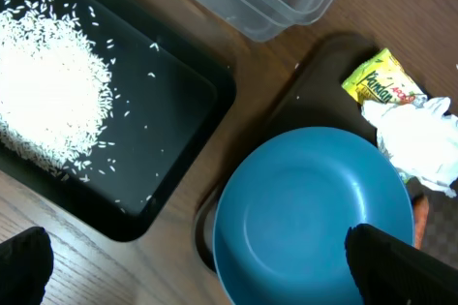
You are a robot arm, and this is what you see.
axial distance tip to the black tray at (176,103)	234 mm
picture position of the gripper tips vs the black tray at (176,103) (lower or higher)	lower
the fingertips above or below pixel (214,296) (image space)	above
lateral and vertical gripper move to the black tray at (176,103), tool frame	left by 21 mm; down by 45 mm
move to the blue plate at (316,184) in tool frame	right by 129 mm; down by 129 mm; forward by 210 mm
